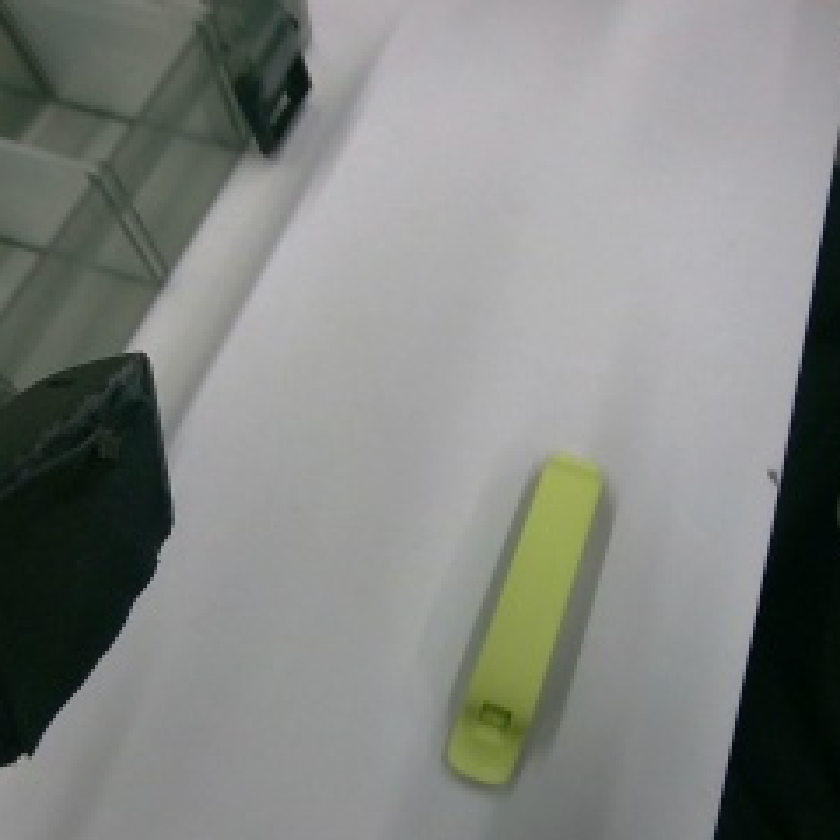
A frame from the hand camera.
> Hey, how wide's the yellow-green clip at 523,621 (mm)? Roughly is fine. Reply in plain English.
The span of the yellow-green clip at 523,621 from edge to edge is 13mm.
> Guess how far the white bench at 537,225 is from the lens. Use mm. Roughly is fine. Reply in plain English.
The white bench at 537,225 is at a depth of 202mm.
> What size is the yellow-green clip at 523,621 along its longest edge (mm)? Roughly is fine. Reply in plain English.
The length of the yellow-green clip at 523,621 is about 67mm.
